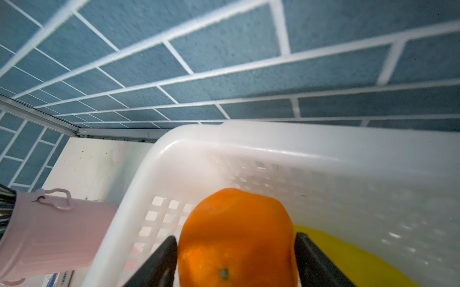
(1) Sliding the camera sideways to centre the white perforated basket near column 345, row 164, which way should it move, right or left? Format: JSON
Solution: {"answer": "right"}
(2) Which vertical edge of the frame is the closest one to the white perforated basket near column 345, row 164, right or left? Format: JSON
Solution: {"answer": "right"}
